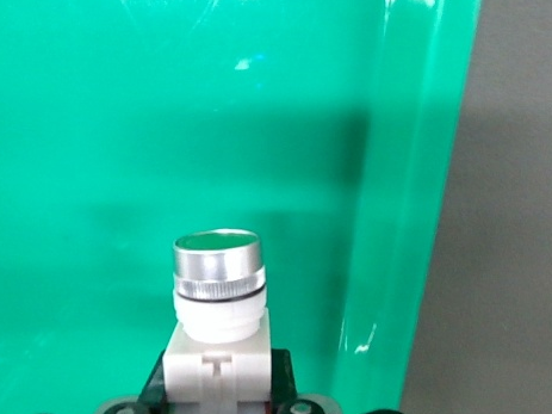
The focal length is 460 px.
Say the depth of the green button at (217, 325). Reply in plain English.
130 millimeters, roughly.

Please identify which of the surface at (335, 193) and the surface at (475, 385) is nearest the camera. Reply in plain English.
Going with the surface at (335, 193).

How far is the green button at (217, 325) located from the surface at (121, 356)? Reply in plain English.
Roughly 129 millimeters in a straight line.

